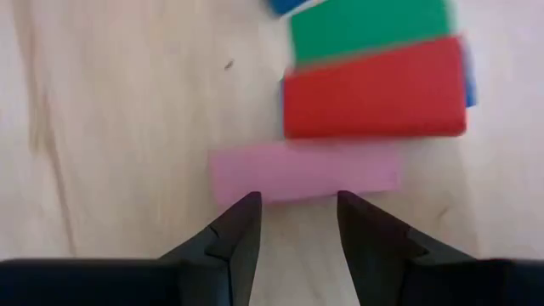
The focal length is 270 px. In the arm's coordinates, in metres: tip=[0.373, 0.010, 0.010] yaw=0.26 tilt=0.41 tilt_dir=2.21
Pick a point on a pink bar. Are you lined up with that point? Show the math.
Pink bar: pixel (303, 169)
Spot straight below the gripper: (302, 196)
Offset right in the picture ≈ 0.000 m
Offset up in the picture ≈ 0.012 m
Picture right, in the arm's axes = (cos(yaw), sin(yaw)) = (cos(0.26), sin(0.26)) = (0.966, 0.257)
Picture up, in the arm's axes = (-sin(yaw), cos(yaw)) = (-0.257, 0.966)
Move = offset right · picture right + offset up · picture up = 0.000 · (0.966, 0.257) + 0.012 · (-0.257, 0.966) = (-0.003, 0.012) m
Target = tip + move = (0.373, 0.010) + (-0.003, 0.012) = (0.370, 0.022) m
Distance to move = √((-0.003)² + 0.012²) = 0.012 m
Lined up (within 0.02 m)? 0.012 < 0.02, so yes
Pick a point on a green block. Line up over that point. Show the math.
Green block: pixel (346, 26)
Spot straight below the gripper: (302, 196)
Offset right in the picture ≈ 0.020 m
Offset up in the picture ≈ 0.074 m
Picture right, in the arm's axes = (cos(yaw), sin(yaw)) = (cos(0.26), sin(0.26)) = (0.966, 0.257)
Picture up, in the arm's axes = (-sin(yaw), cos(yaw)) = (-0.257, 0.966)
Move = offset right · picture right + offset up · picture up = 0.020 · (0.966, 0.257) + 0.074 · (-0.257, 0.966) = (0.000, 0.077) m
Target = tip + move = (0.373, 0.010) + (0.000, 0.077) = (0.373, 0.087) m
Distance to move = √(0.000² + 0.077²) = 0.077 m
Already lined up (within 0.02 m)? 0.077 ≥ 0.02, so no
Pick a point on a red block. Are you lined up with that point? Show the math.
Red block: pixel (389, 93)
Spot straight below the gripper: (302, 196)
Offset right in the picture ≈ 0.032 m
Offset up in the picture ≈ 0.040 m
Picture right, in the arm's axes = (cos(yaw), sin(yaw)) = (cos(0.26), sin(0.26)) = (0.966, 0.257)
Picture up, in the arm's axes = (-sin(yaw), cos(yaw)) = (-0.257, 0.966)
Move = offset right · picture right + offset up · picture up = 0.032 · (0.966, 0.257) + 0.040 · (-0.257, 0.966) = (0.021, 0.047) m
Target = tip + move = (0.373, 0.010) + (0.021, 0.047) = (0.394, 0.057) m
Distance to move = √(0.021² + 0.047²) = 0.051 m
Lined up (within 0.02 m)? 0.051 ≥ 0.02, so no
